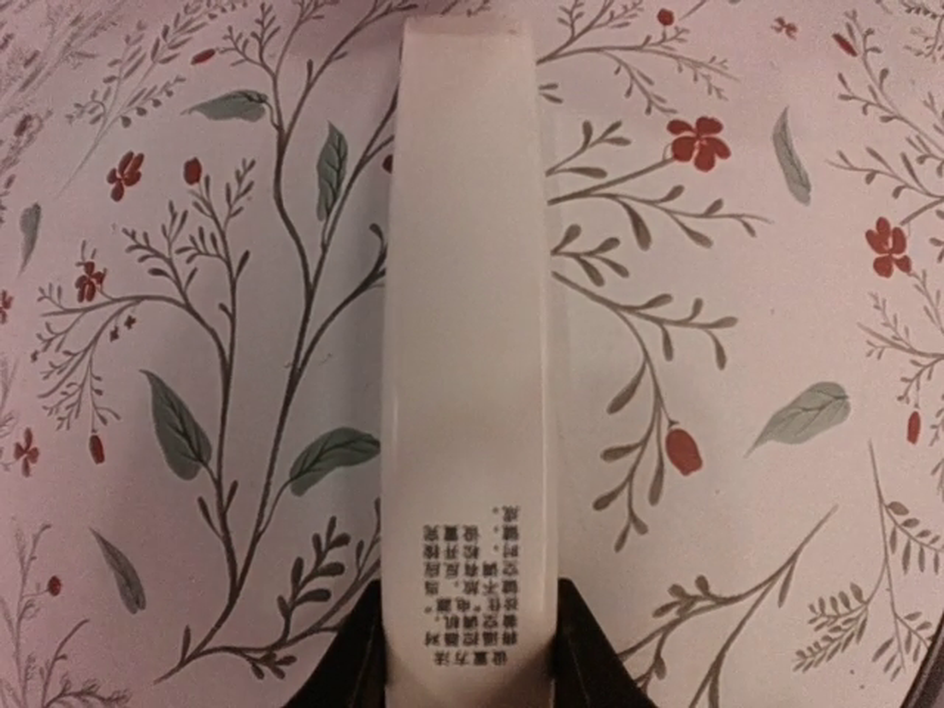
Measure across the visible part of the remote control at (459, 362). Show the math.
Real span ≈ 2.7 cm
Opposite edges: (383, 363), (548, 361)
Span in pixels = √((548 − 383)² + (363 − 361)²) = 165 px
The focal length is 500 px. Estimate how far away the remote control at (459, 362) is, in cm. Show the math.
Distance = focal length × real span ÷ span in pixels = 500 × 2.7 ÷ 165 = 8.2 cm
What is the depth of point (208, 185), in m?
0.123
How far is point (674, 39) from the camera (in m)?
0.121
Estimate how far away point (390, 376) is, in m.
0.080
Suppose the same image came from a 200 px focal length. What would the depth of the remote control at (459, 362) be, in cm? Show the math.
Distance = focal length × real span ÷ span in pixels = 200 × 2.7 ÷ 165 = 3.3 cm
